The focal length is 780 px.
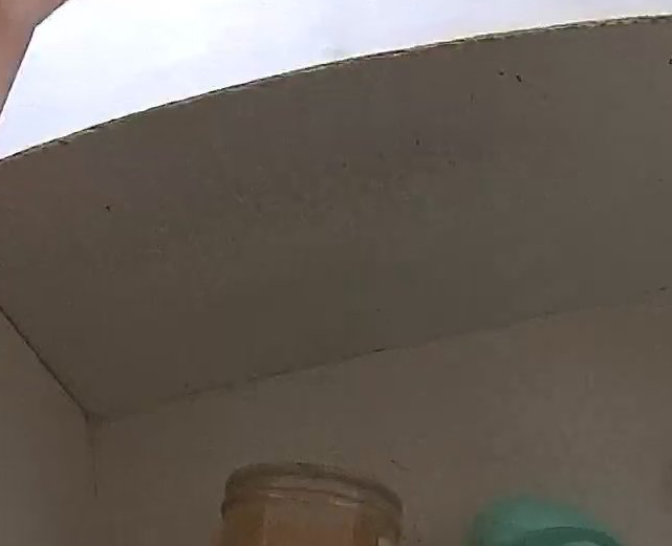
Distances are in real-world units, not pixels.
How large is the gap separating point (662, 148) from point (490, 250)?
5.4cm

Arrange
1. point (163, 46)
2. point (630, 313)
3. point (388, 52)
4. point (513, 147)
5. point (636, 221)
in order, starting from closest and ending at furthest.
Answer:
point (388, 52), point (513, 147), point (636, 221), point (630, 313), point (163, 46)

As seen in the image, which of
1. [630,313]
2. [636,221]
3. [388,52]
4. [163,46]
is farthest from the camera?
[163,46]

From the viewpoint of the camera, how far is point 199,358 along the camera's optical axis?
22.0 centimetres

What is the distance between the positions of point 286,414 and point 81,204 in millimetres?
92

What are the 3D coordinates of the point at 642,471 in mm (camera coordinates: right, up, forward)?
(87, -54, 205)

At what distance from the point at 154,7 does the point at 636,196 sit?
10.31 inches

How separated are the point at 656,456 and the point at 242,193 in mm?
135

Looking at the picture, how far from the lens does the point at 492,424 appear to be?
0.718 ft

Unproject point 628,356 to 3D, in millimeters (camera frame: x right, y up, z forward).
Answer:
(88, -23, 226)

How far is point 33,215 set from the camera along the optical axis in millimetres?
168

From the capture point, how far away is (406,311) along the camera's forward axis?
0.223 m

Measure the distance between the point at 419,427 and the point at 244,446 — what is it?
0.051 m

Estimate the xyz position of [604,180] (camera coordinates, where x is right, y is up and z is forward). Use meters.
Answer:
(0.068, 0.025, 0.194)

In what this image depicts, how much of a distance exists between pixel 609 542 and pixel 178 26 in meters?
0.293

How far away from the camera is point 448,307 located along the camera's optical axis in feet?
0.734

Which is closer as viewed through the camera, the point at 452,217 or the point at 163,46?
the point at 452,217

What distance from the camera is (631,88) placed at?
172 millimetres

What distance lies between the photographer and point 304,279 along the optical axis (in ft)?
0.668

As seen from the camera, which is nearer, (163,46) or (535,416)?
(535,416)

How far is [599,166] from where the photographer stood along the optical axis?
7.50 inches

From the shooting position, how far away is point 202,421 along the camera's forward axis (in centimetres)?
22.9

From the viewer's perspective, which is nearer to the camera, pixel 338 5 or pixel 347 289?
pixel 347 289
